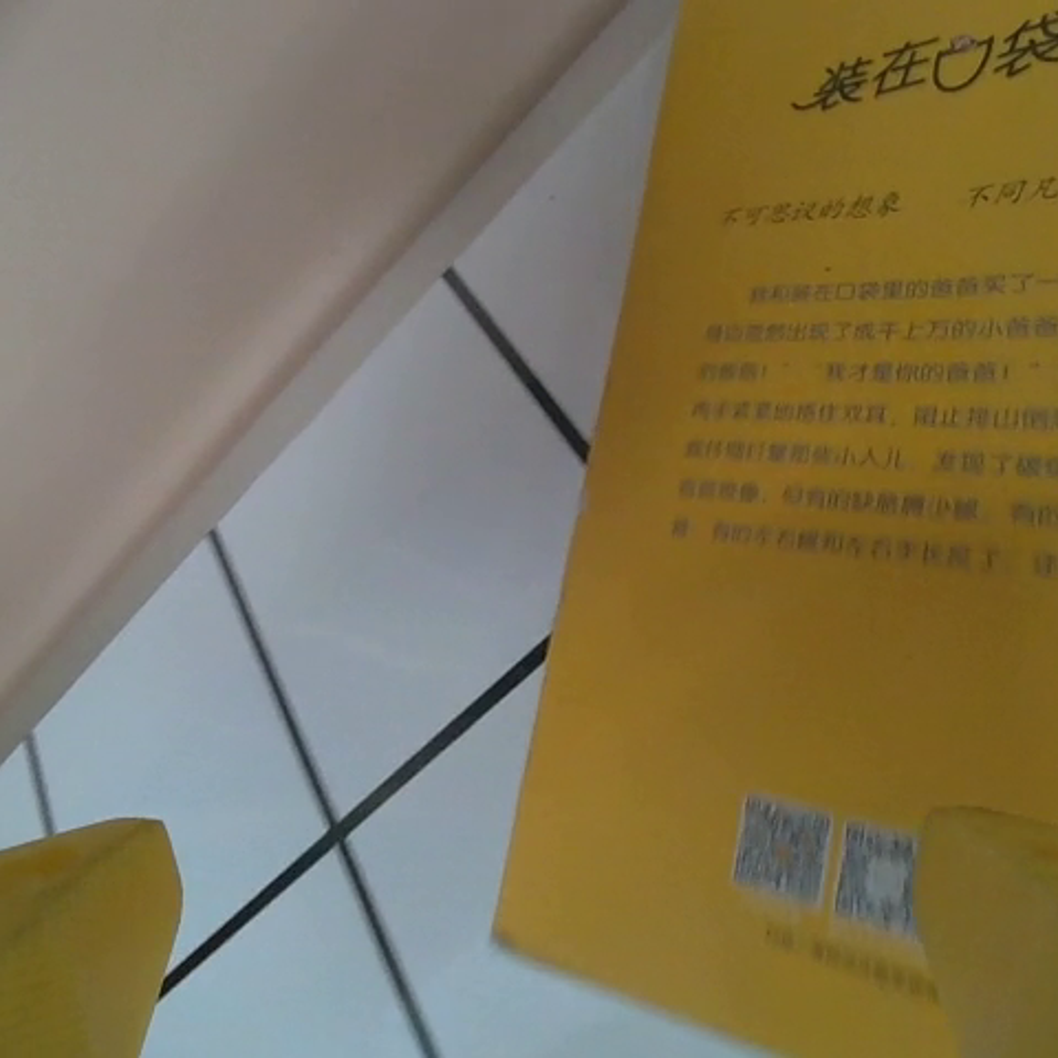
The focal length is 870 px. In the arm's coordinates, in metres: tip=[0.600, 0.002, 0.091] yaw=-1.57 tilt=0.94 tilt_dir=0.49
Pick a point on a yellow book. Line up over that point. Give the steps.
Yellow book: at (878, 552)
Spot straight below the gripper: (736, 848)
Offset right in the image ≈ 0.027 m
Offset up in the image ≈ 0.044 m
Image right, in the arm's axes = (cos(yaw), sin(yaw)) = (cos(-1.57), sin(-1.57)) = (0.001, -1.000)
Image up, in the arm's axes = (-sin(yaw), cos(yaw)) = (1.000, 0.001)
Move = offset right × image right + offset up × image up = 0.027 × (0.001, -1.000) + 0.044 × (1.000, 0.001) = (0.044, -0.027) m
Target = tip + move = (0.600, 0.002) + (0.044, -0.027) = (0.644, -0.025) m
Distance to move = √(0.044² + (-0.027)²) = 0.052 m
Lined up to begin with (within 0.02 m)? 0.052 ≥ 0.02, so no
